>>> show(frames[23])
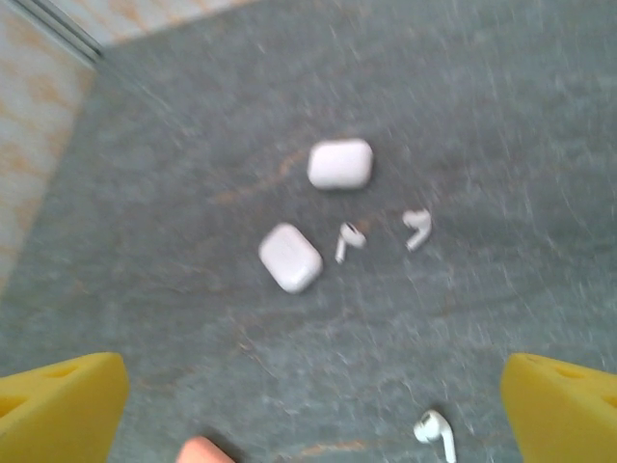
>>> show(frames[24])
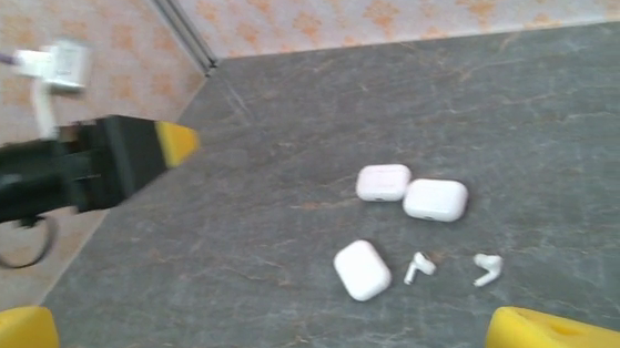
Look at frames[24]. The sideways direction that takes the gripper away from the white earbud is left.
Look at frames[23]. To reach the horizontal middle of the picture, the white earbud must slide left.
